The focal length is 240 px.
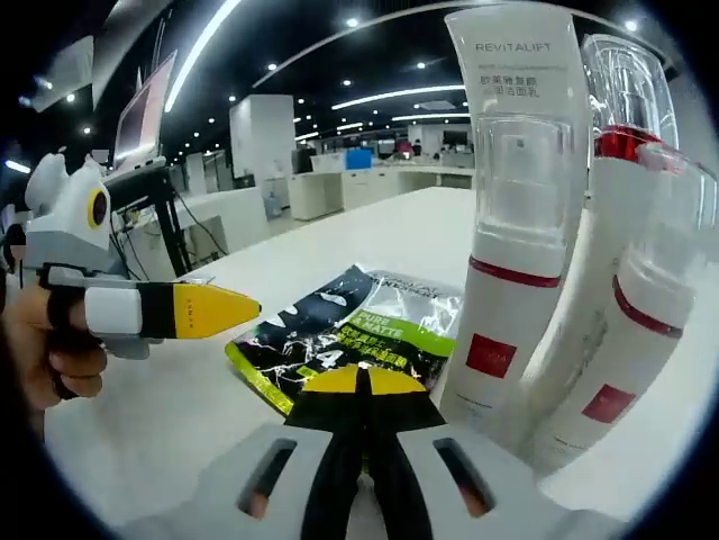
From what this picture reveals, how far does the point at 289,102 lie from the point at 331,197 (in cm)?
244.6

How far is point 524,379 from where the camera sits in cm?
10.5

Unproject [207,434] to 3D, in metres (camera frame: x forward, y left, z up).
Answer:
(0.081, 0.084, -0.091)

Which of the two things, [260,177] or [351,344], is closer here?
[351,344]

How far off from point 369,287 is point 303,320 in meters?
0.064

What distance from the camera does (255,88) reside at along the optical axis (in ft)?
10.504

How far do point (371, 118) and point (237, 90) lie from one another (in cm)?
323.9

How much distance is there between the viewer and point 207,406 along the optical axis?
0.098 metres

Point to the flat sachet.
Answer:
[348, 326]

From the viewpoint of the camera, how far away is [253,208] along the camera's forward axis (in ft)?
5.597

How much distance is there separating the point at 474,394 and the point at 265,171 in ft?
14.730

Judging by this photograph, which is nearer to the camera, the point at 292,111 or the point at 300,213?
the point at 300,213

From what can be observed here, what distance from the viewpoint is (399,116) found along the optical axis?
500.6cm

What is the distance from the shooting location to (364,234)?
364mm

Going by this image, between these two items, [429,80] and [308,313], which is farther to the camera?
[429,80]

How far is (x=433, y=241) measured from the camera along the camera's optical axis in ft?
1.048

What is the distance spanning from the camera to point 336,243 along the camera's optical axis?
0.334m

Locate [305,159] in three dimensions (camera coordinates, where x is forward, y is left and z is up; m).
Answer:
(3.193, 0.871, 1.550)
